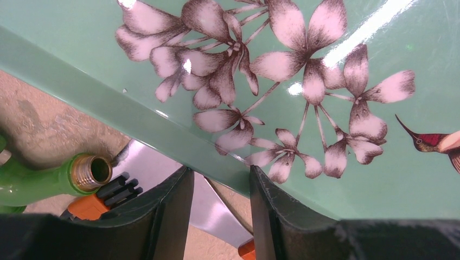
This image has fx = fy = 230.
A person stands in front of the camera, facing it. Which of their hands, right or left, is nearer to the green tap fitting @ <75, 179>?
Right.
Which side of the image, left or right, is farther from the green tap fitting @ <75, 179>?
Right.
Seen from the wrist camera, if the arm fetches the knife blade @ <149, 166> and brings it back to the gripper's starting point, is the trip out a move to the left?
Yes.
